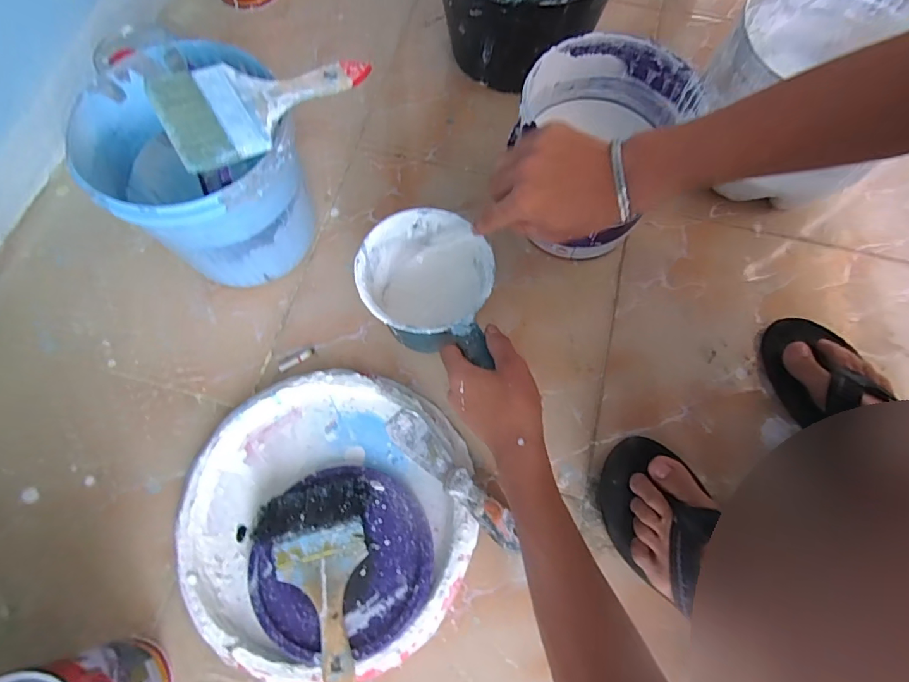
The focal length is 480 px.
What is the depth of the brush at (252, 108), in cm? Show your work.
Opposite edges: (150, 102), (371, 67)
Real size across the view ≈ 21.1 cm
Size in pixels = √((371 - 150)² + (102 - 67)²) = 224 px
Depth = focal length · real size / size in pixels = 480 · 21.1 / 224 = 45.2 cm
